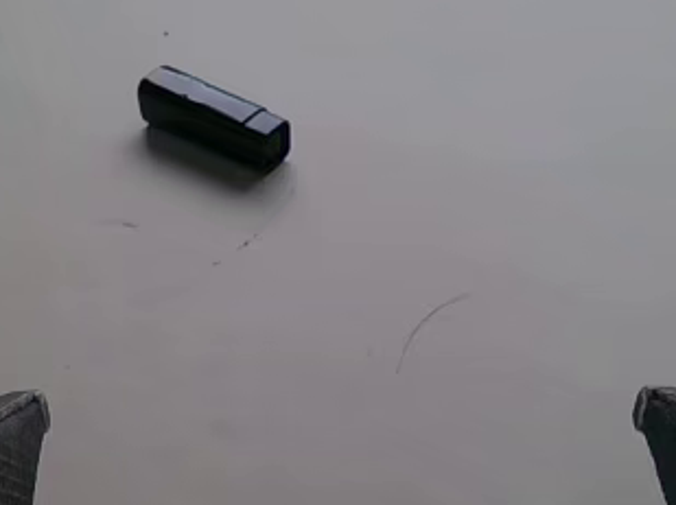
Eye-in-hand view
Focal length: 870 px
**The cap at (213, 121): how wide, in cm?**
1.1 cm

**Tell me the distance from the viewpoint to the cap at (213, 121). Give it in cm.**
16.9 cm

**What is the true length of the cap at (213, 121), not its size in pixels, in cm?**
3.4 cm

